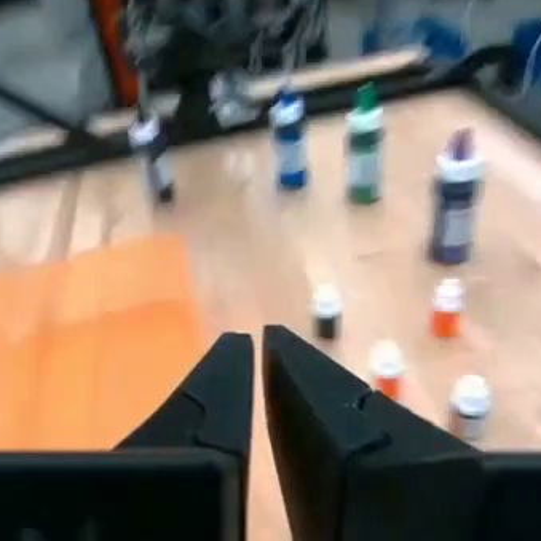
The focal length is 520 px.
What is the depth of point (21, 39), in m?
3.049
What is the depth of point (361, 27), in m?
3.013
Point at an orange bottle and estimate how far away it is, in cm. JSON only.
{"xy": [447, 307], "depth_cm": 37.0}
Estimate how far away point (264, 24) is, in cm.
53.0
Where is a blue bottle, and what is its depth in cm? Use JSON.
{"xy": [462, 165], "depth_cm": 39.2}
